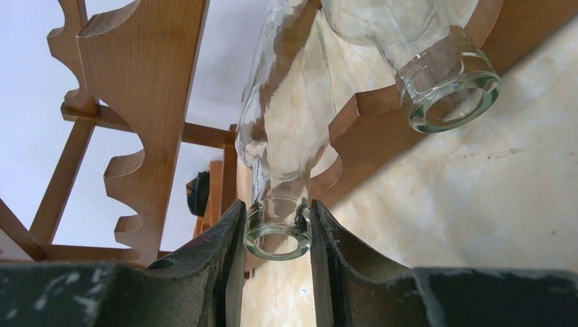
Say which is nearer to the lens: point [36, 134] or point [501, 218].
point [501, 218]
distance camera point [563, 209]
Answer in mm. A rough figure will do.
approximately 94 mm
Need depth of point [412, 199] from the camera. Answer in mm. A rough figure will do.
approximately 154 mm
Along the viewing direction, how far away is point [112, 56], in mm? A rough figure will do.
approximately 102 mm
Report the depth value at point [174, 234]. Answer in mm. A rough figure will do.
approximately 717 mm
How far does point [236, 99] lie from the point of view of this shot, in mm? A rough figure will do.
approximately 532 mm
